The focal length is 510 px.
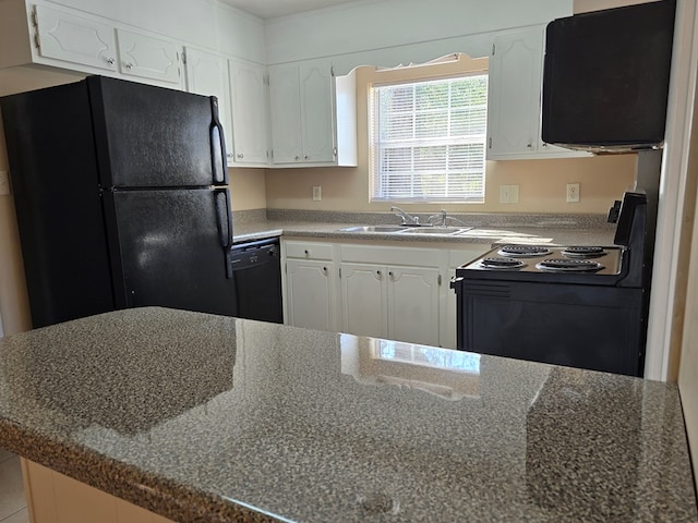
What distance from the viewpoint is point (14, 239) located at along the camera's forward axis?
267 centimetres

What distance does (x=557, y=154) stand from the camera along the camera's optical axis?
294 cm

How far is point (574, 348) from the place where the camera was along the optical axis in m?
1.82

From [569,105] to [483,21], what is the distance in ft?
5.42

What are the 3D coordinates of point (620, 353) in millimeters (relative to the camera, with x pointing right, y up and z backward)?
(944, -321, -1760)

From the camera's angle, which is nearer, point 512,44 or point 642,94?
point 642,94

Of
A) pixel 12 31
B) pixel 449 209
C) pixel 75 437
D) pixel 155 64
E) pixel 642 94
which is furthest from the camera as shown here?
pixel 449 209

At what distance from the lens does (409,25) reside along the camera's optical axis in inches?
128

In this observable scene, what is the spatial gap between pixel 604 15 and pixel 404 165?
227 cm

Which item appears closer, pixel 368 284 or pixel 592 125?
pixel 592 125

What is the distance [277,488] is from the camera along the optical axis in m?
0.49

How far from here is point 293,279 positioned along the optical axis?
3557mm

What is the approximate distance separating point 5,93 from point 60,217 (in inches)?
29.3

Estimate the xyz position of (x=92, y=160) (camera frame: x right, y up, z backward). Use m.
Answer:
(-1.15, 0.45, -2.26)

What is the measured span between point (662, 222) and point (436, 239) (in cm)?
184

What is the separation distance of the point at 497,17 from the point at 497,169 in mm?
923

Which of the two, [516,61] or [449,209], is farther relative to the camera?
[449,209]

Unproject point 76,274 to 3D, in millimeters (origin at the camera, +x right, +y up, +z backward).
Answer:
(-1311, -60, -2436)

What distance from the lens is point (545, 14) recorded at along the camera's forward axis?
286 cm

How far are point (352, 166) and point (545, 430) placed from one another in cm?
343

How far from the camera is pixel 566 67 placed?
164 centimetres

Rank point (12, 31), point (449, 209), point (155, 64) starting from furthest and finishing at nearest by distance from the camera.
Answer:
point (449, 209) > point (155, 64) > point (12, 31)

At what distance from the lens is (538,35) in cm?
289
